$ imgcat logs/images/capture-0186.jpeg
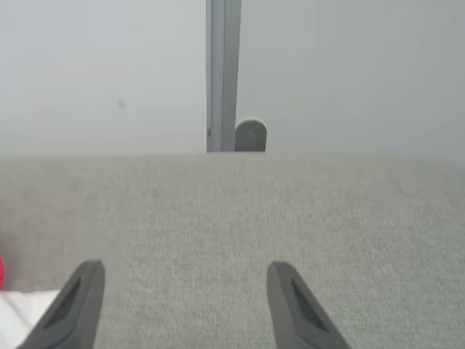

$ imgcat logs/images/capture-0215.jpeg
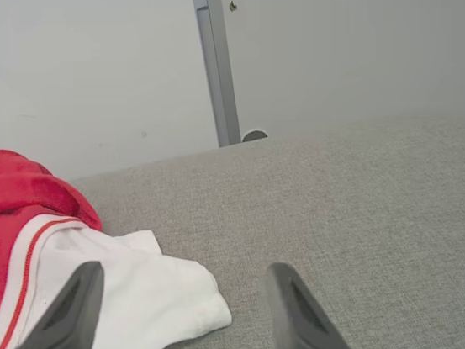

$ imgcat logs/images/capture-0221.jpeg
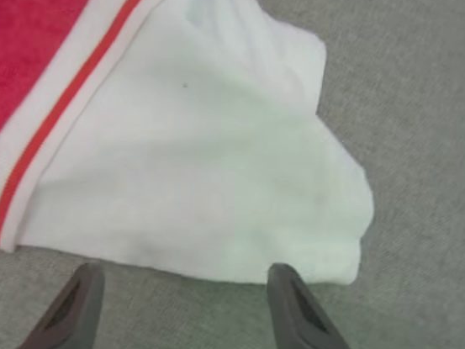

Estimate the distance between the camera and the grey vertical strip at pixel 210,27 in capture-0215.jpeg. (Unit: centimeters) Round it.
56 centimeters.

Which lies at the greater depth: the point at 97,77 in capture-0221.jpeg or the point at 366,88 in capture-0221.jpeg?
The point at 366,88 in capture-0221.jpeg.

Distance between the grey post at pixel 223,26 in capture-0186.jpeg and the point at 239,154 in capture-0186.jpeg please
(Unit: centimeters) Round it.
21 centimeters.

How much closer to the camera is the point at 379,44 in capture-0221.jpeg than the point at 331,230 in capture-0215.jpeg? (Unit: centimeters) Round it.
7 centimeters.

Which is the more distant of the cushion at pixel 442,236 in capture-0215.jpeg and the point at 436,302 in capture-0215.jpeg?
The cushion at pixel 442,236 in capture-0215.jpeg.

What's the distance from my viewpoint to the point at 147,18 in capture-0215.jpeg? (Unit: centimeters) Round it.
50 centimeters.

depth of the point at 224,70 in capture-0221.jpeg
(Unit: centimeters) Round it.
13 centimeters.

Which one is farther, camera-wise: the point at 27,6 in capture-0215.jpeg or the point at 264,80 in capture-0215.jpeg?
The point at 264,80 in capture-0215.jpeg.

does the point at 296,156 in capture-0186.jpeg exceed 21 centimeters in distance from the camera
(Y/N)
Y.

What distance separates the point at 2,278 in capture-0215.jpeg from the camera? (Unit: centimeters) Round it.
22 centimeters.

